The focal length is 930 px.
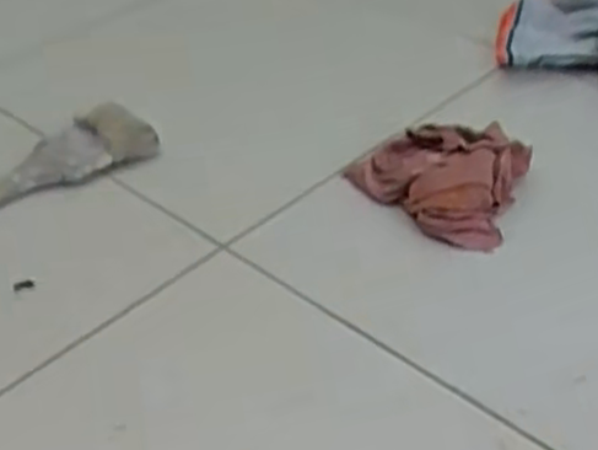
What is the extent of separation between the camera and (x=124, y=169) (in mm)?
862

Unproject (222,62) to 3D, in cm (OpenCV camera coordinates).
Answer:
(-10.8, -23.7, 141.2)

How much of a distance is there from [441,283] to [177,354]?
20.6 cm

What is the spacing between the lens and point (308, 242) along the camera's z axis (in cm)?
78.8

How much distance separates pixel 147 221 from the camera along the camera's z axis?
0.785m

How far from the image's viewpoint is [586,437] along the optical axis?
58.3 centimetres

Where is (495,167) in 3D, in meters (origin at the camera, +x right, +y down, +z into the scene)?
(0.160, -0.047, 0.751)

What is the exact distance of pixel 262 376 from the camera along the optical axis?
2.127 ft

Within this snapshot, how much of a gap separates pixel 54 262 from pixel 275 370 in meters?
0.213

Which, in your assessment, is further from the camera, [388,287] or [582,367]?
[388,287]

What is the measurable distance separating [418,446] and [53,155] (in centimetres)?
43.7

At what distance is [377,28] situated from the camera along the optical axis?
133.9cm

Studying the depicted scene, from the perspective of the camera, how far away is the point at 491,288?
700 millimetres

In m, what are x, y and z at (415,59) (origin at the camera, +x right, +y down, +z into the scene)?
(0.172, -0.243, 1.376)

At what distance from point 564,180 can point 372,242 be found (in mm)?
184

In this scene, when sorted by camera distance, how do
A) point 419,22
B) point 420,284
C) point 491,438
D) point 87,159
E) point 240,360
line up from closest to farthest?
point 491,438 < point 240,360 < point 420,284 < point 87,159 < point 419,22

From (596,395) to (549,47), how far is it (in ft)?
1.518

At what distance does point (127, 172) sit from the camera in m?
0.863

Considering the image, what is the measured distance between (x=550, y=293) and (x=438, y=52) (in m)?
0.751

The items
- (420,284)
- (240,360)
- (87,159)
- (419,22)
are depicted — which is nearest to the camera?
(240,360)

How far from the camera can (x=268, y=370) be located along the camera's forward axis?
65.1 centimetres

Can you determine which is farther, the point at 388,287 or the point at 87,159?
the point at 87,159

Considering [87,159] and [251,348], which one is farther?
[87,159]
